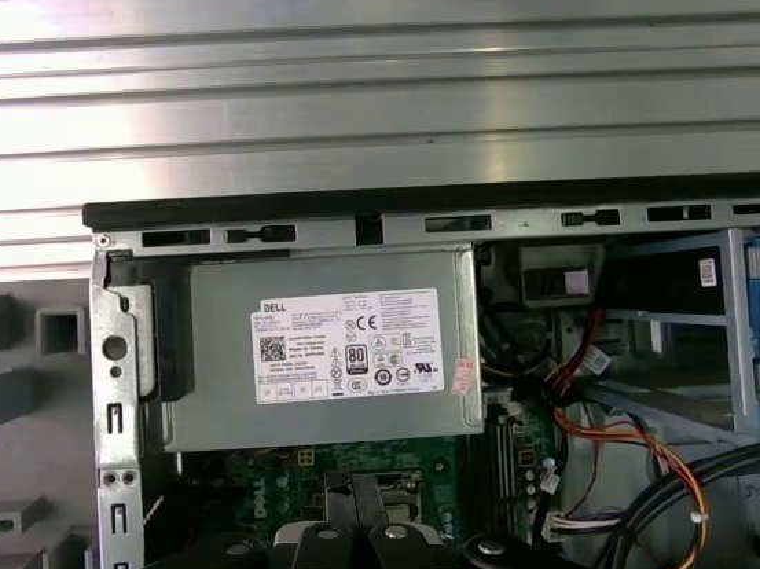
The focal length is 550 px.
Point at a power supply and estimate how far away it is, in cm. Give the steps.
Position in the image: (326, 351)
Opposite edges: (194, 356), (476, 341)
Span in the image = sqrt((476 - 194)**2 + (356 - 341)**2) = 282 px
Actual span ~ 11.5 cm
Distance from the camera = focal length * actual span / span in the image = 550 * 11.5 / 282 = 22.4 cm
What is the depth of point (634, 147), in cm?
38.9
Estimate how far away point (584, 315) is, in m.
0.36
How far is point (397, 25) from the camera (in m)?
0.39
